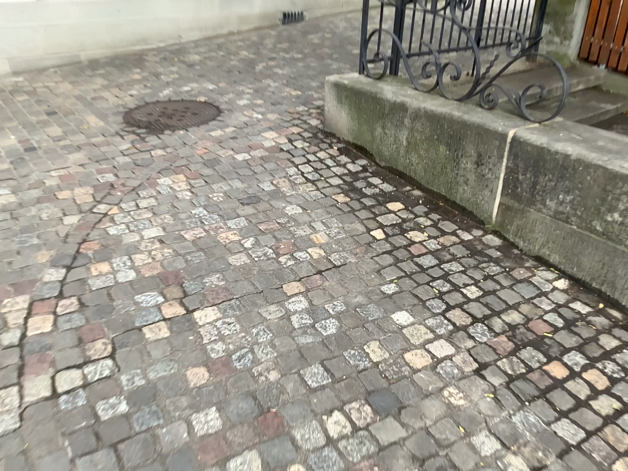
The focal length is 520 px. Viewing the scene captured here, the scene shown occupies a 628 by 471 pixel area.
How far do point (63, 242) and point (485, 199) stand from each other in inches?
85.0

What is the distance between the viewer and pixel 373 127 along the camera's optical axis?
3408 millimetres

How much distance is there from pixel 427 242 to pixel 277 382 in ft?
4.00

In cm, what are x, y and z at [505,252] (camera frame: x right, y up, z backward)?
(100, -9, -265)

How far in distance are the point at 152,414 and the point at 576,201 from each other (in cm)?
197

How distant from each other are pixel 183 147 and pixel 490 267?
2199 millimetres

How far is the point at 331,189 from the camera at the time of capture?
3143 mm

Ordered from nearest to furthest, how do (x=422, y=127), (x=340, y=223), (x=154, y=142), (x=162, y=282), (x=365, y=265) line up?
1. (x=162, y=282)
2. (x=365, y=265)
3. (x=340, y=223)
4. (x=422, y=127)
5. (x=154, y=142)

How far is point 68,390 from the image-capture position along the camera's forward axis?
1742mm

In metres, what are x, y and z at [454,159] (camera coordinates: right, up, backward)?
(0.80, 0.42, -2.88)

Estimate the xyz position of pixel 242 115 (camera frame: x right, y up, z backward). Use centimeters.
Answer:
(-53, 96, -416)

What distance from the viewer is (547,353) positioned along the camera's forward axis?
79.6 inches

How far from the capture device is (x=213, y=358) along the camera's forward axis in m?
1.91

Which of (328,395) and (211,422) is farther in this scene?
(328,395)

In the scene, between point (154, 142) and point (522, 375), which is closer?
point (522, 375)

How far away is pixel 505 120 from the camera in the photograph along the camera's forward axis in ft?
8.79

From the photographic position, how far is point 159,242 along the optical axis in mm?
2568

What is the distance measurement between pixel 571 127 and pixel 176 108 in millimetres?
3000

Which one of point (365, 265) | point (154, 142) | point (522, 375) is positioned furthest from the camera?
point (154, 142)

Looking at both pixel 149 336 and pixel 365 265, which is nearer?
pixel 149 336

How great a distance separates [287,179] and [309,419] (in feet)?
5.96

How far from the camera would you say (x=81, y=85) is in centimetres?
483

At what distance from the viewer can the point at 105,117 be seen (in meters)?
4.08
